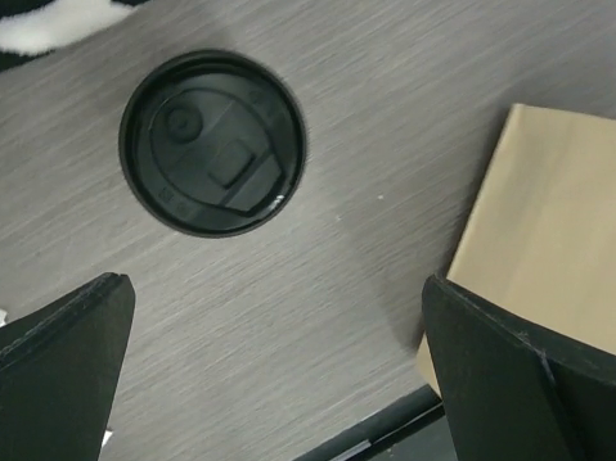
Straight-line range from the fingertips to the round black plastic lid at x=214, y=138: 9.9 centimetres.
In the left-right direction, the paper bag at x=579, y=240 is displaced from the claw by 17.2 centimetres to the right.
The distance from the camera to the paper bag comes out to 28.9 centimetres.
